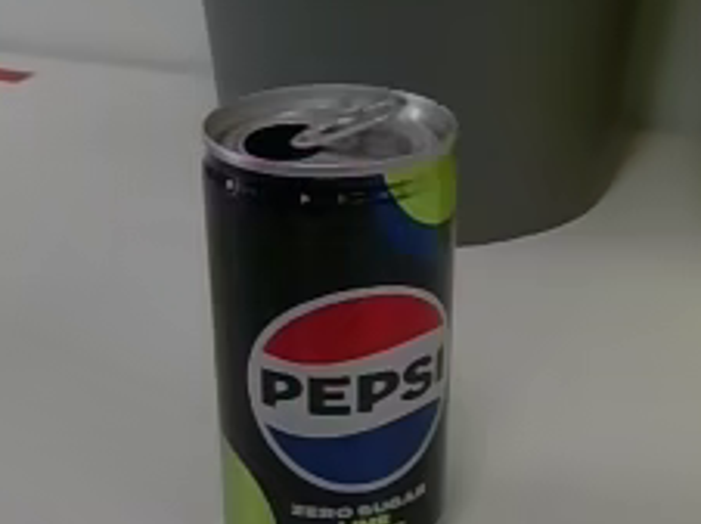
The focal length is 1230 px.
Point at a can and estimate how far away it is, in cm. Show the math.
Position in the image: (330, 246)
Endpoints: (215, 342), (448, 342)
Size in the image = 448 − 215 = 233 px
Physical size ≈ 4.8 cm
Distance from the camera = focal length × physical size / size in the image = 1230 × 4.8 / 233 = 25.3 cm
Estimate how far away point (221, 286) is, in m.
0.250
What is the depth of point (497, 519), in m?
0.300
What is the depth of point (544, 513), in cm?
30.1
